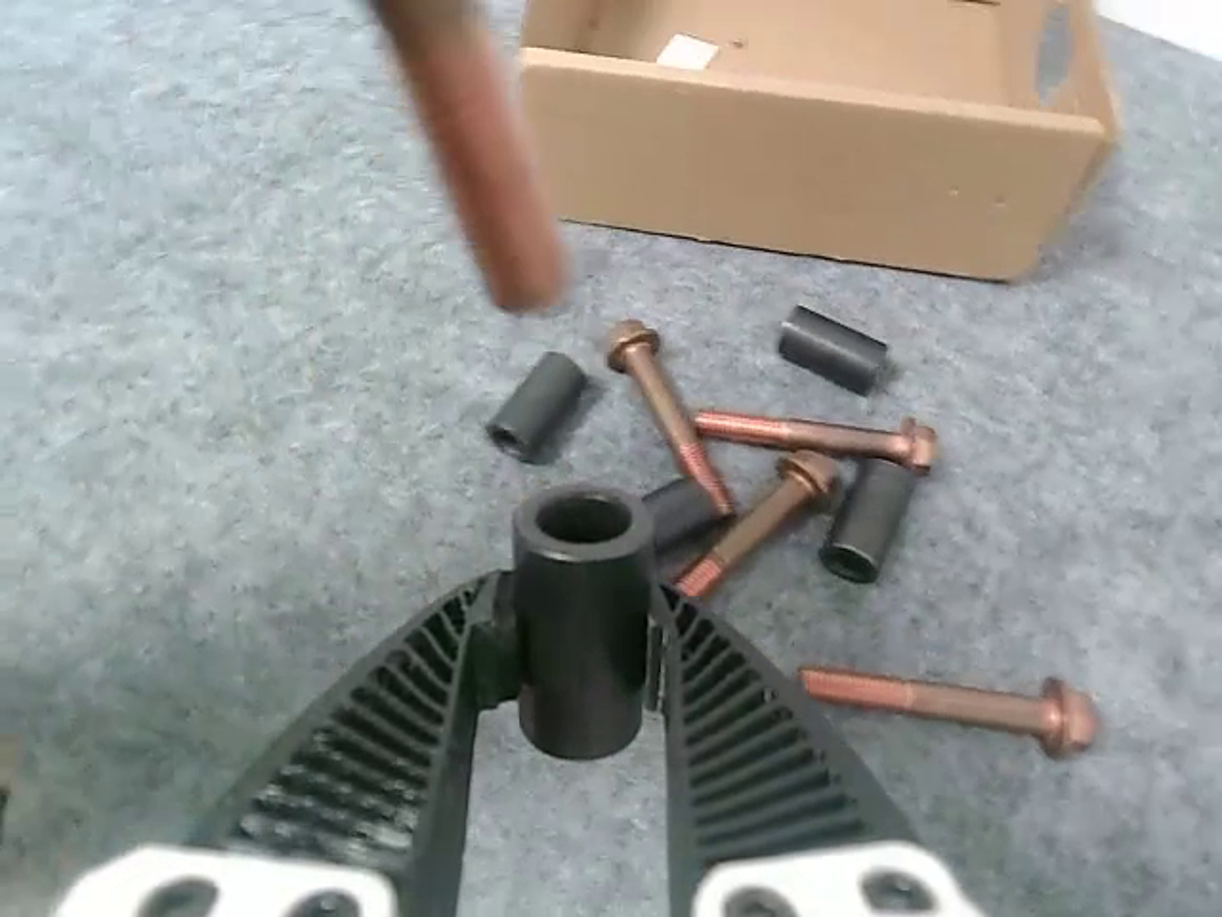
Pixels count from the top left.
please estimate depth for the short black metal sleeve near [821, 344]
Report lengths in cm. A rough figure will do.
Maybe 28 centimetres.
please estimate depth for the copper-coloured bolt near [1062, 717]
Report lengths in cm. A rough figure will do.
Maybe 22 centimetres.
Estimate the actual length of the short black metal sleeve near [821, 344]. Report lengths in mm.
Approximately 35 millimetres.
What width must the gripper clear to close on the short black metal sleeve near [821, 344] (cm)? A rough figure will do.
I'd put it at 2 centimetres.
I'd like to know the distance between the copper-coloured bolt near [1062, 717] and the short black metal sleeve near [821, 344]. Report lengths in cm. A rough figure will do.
Roughly 13 centimetres in a straight line.
